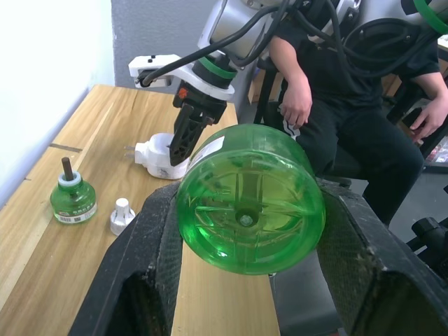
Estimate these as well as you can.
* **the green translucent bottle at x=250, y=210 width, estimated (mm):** 43
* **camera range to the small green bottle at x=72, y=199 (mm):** 277
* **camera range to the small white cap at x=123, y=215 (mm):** 278
